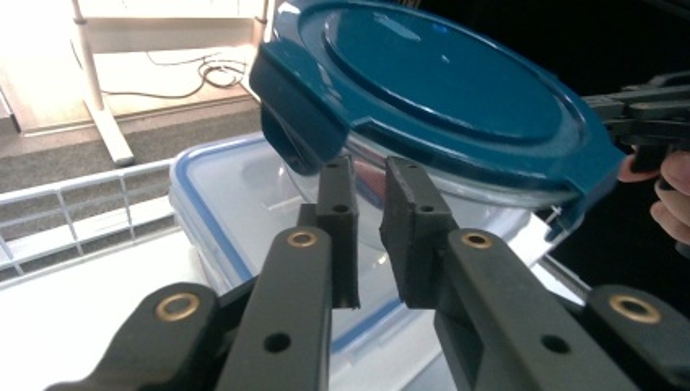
farther of point x=122, y=67 and the rectangular container located at x=236, y=212	Point x=122, y=67
which farther point x=529, y=38 vs point x=249, y=33	Point x=249, y=33
camera depth of point x=243, y=178	172 mm
farther-by point x=33, y=180 vs point x=238, y=199	1037 mm
depth of point x=604, y=121	209 mm
